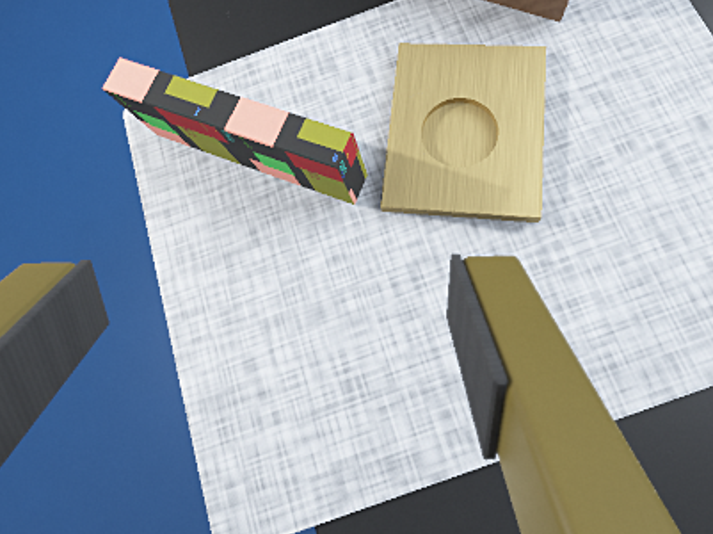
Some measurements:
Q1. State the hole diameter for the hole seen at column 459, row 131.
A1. roughly 45 mm

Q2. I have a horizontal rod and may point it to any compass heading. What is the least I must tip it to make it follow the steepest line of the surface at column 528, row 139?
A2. roughly 0°

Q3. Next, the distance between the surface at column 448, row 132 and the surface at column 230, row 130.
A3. roughly 127 mm

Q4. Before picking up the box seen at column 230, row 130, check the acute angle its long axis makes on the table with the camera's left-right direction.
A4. roughly 23°

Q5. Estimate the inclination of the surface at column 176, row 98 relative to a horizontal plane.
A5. roughly 0°

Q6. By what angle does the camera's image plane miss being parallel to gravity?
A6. roughly 76°

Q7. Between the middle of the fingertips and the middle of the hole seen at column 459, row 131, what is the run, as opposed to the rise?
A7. roughly 129 mm

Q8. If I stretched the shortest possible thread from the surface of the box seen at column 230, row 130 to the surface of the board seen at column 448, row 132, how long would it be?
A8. roughly 11 mm

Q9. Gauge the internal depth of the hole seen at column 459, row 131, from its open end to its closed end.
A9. roughly 6 mm

